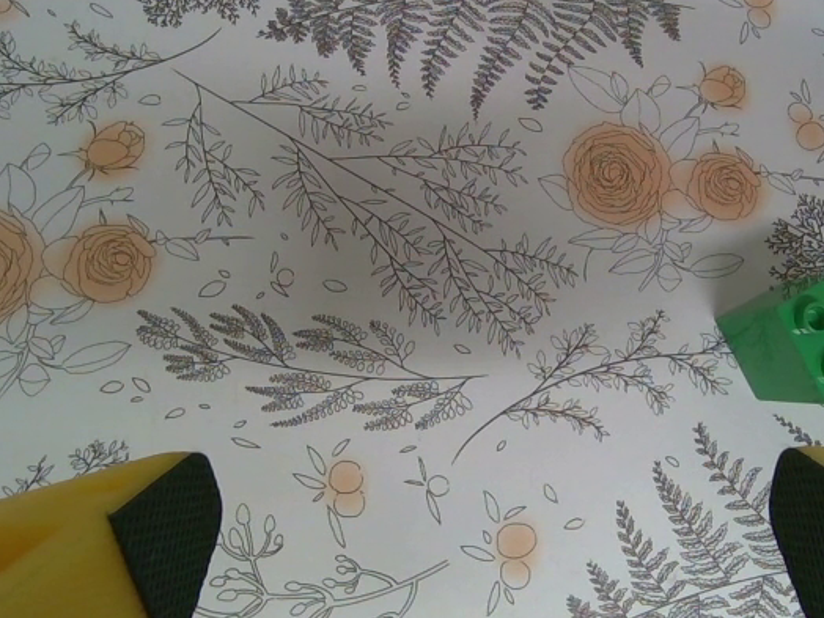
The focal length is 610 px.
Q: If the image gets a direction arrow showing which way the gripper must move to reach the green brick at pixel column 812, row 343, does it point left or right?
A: right
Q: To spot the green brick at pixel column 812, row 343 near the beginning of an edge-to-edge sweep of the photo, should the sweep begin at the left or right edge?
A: right
